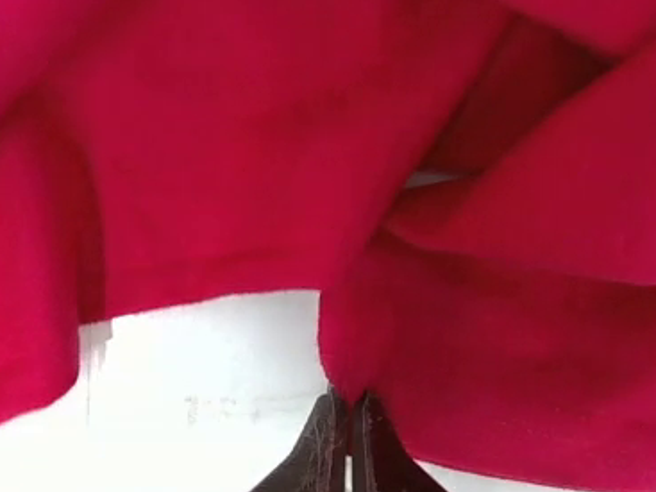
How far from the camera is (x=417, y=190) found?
0.426 ft

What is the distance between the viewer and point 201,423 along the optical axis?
15.1 cm

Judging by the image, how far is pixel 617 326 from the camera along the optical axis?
13.0 cm

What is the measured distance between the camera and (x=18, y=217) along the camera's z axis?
0.127 m

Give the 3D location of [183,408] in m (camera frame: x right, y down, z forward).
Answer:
(-0.031, 0.035, 0.150)

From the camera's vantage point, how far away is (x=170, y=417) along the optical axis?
0.151 meters

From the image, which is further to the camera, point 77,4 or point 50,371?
point 50,371

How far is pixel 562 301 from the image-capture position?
132mm

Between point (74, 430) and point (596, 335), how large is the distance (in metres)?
0.112

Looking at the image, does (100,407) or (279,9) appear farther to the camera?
(100,407)

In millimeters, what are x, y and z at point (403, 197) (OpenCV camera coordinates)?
(14, -9, 130)

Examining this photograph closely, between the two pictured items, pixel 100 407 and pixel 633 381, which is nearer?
pixel 633 381

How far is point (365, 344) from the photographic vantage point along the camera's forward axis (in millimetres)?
137

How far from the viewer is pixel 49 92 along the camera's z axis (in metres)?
0.123

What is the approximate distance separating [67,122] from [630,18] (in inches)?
3.72

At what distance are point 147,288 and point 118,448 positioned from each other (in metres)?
0.042

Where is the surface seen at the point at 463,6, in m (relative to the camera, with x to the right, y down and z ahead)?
(0.022, -0.039, 0.117)

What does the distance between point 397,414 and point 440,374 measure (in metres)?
0.012

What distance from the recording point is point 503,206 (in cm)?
12.0
